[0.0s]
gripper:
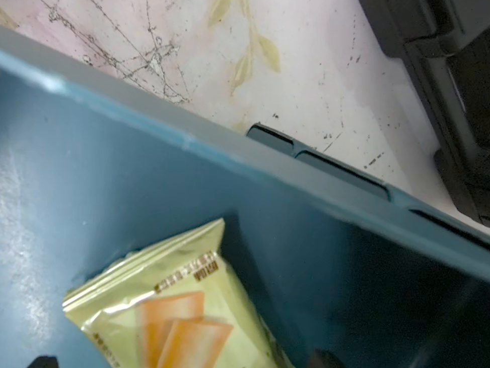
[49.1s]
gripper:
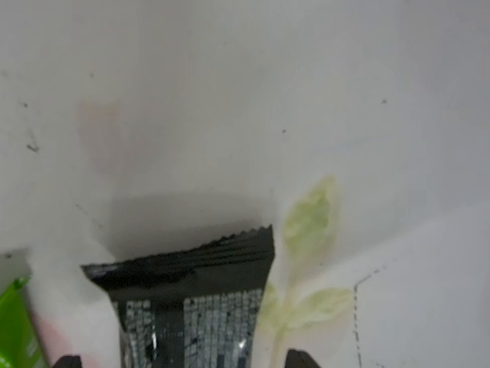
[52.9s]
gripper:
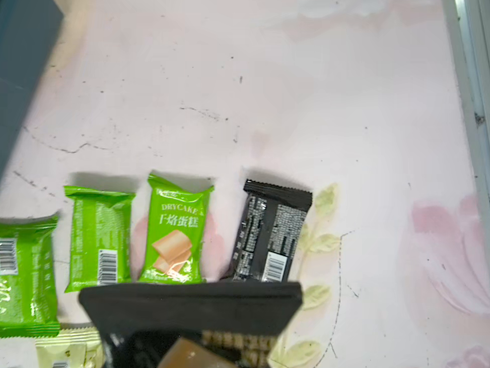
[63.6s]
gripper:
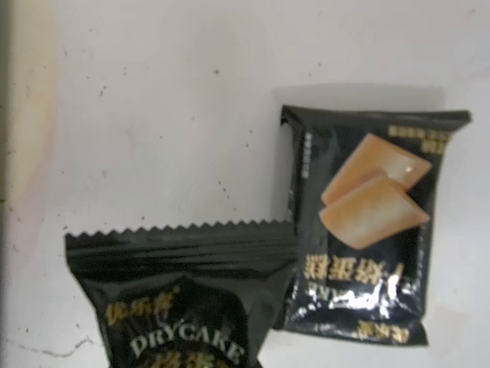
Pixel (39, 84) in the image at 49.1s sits 7.8 cm from the camera.
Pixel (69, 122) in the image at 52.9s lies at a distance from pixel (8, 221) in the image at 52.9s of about 8.7 cm.
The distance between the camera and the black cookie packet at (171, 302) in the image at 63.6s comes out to 6.4 cm.
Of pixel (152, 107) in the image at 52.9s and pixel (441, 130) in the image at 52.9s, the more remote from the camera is pixel (441, 130) in the image at 52.9s.
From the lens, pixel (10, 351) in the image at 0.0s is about 10.8 cm away.
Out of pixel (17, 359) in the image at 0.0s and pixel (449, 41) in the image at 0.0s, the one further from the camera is pixel (449, 41) in the image at 0.0s.
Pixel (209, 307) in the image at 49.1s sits 9.6 cm from the camera.
